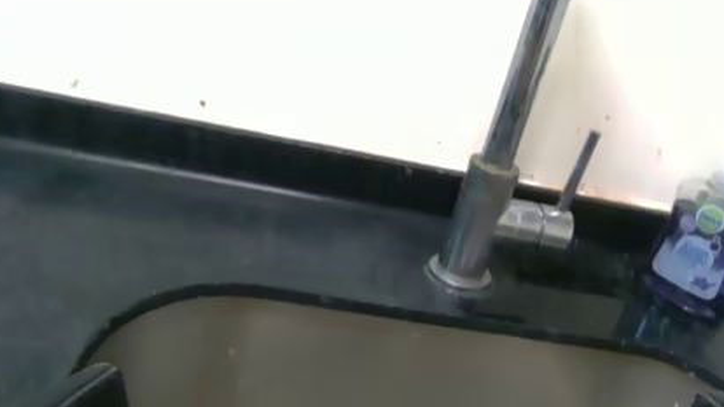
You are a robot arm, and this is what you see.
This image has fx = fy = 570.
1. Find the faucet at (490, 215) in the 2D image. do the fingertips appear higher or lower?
Lower.
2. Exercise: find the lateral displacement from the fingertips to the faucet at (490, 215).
Right by 3.9 cm.
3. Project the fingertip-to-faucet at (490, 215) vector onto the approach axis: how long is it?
26.3 cm.
